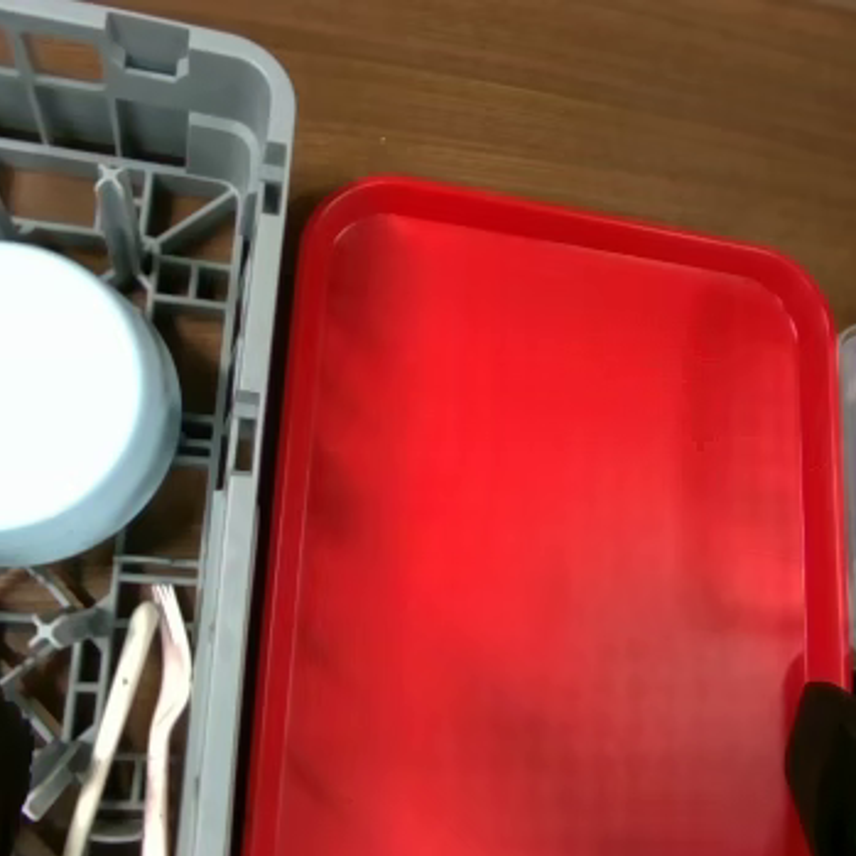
<question>From fingertips to the small bowl seen at <1, 378>, what's the distance?
A: 21 centimetres
B: 13 centimetres</question>
<answer>A</answer>
